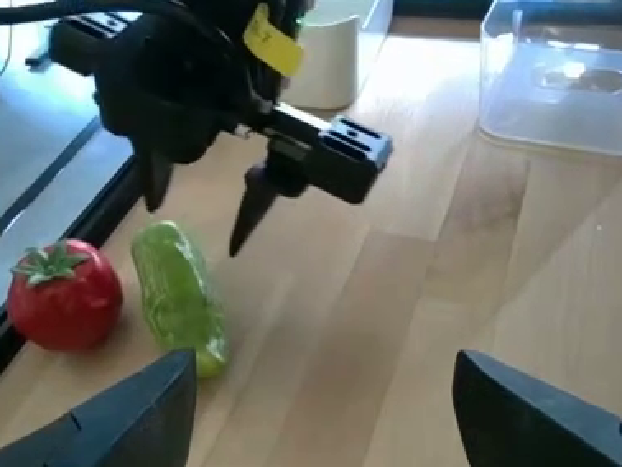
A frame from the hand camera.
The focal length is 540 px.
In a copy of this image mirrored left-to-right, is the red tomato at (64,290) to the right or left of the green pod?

right

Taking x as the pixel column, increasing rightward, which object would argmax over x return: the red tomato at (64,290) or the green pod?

the green pod

